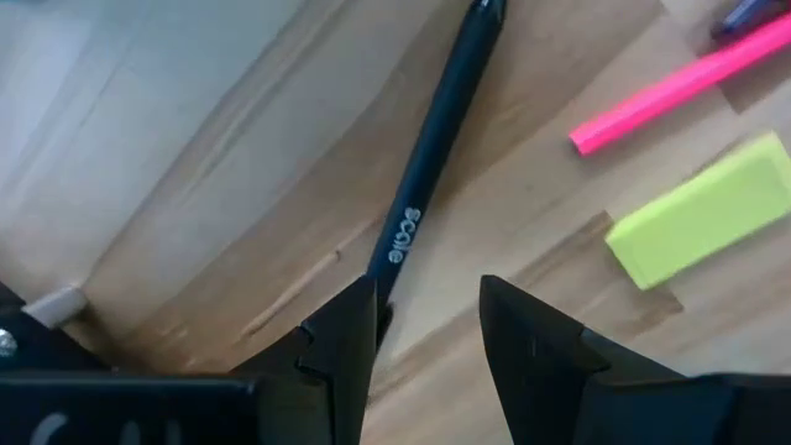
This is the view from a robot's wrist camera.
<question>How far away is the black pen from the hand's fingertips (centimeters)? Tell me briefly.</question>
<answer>The gap is 3.8 cm.</answer>
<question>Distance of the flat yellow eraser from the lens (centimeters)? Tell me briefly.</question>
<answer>Maybe 11.3 cm.</answer>
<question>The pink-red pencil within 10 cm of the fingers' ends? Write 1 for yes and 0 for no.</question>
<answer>1</answer>
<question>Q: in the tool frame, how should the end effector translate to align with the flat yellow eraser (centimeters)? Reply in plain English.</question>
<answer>7.5 cm to the right and 2.0 cm up in the end effector's frame.</answer>
